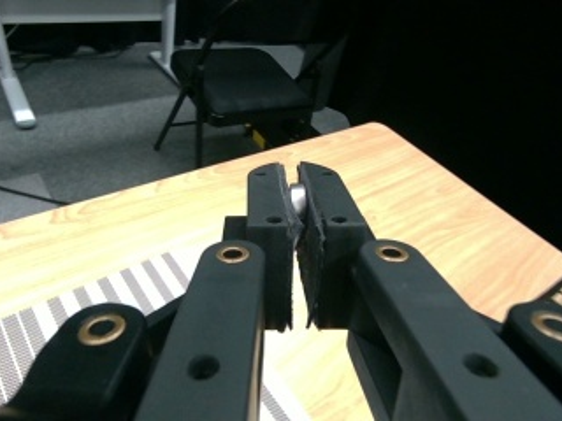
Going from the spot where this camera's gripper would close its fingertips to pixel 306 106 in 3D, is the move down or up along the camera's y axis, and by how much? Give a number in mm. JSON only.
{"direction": "up", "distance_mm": 341}

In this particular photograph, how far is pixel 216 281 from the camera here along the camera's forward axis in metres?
0.068

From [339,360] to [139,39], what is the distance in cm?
232.9

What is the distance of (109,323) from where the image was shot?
0.196 feet

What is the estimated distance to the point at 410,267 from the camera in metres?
0.073

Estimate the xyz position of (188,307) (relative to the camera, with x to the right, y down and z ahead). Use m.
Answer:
(-0.015, 0.016, 0.061)

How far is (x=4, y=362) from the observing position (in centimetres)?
29.5

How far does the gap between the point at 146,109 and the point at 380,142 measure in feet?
4.599

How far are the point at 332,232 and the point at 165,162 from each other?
5.074 feet

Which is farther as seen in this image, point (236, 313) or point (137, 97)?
point (137, 97)

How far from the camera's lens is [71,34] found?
1.931m

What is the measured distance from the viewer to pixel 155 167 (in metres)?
1.502

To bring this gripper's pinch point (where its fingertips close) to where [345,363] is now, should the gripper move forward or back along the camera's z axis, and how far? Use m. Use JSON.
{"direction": "forward", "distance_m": 0.260}

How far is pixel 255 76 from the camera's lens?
1.296m

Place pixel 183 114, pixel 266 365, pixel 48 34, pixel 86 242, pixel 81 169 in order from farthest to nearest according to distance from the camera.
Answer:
pixel 48 34, pixel 183 114, pixel 81 169, pixel 86 242, pixel 266 365

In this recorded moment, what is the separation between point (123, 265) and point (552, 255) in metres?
0.598

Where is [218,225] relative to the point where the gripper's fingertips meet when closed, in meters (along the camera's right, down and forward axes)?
(-0.076, 0.023, 0.349)

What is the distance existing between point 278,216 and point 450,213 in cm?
56.9

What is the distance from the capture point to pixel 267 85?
127.5cm

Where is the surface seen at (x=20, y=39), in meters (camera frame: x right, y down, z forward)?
(-1.276, -0.838, 1.805)

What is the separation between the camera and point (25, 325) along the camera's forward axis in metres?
0.319

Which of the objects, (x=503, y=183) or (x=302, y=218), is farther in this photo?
(x=503, y=183)

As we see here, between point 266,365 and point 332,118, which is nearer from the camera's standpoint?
point 266,365

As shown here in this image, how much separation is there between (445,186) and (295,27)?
0.723 metres

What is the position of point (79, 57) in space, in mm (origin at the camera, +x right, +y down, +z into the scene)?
(-1073, -820, 1984)

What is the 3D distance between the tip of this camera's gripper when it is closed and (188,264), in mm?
321

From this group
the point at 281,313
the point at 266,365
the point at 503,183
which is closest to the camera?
the point at 281,313
